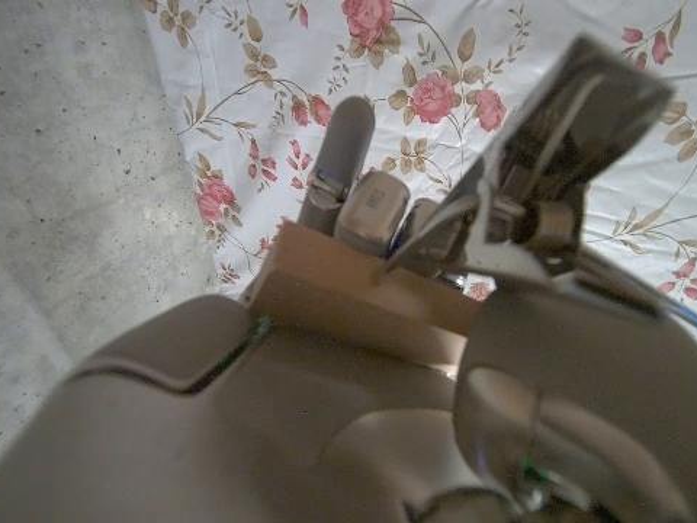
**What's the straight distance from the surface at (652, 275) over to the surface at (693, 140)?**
6.2in

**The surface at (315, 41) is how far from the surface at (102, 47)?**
13.0in

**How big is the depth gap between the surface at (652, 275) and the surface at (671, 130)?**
2.9in

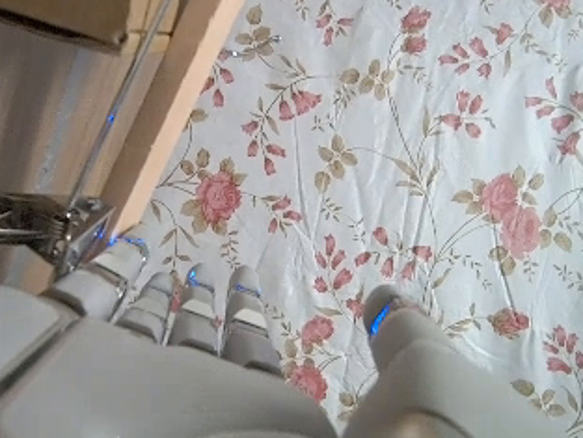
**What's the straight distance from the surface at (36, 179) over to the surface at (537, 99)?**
24.5in

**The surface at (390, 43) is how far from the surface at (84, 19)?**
21.1in

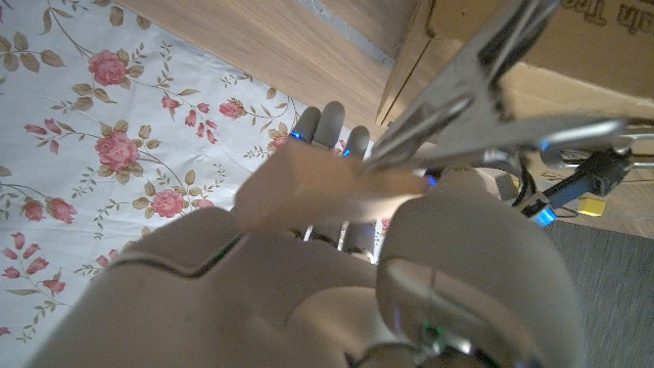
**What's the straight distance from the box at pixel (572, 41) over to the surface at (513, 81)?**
1.0in

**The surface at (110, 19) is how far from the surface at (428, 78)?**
19.3in

